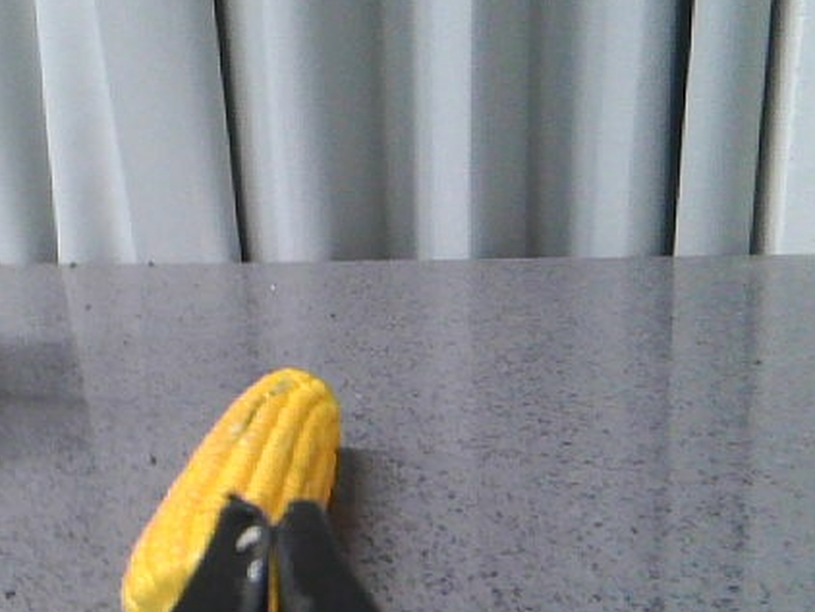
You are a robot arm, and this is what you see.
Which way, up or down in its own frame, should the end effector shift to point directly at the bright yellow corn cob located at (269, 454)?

down

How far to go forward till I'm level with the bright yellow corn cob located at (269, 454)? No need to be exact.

16 centimetres

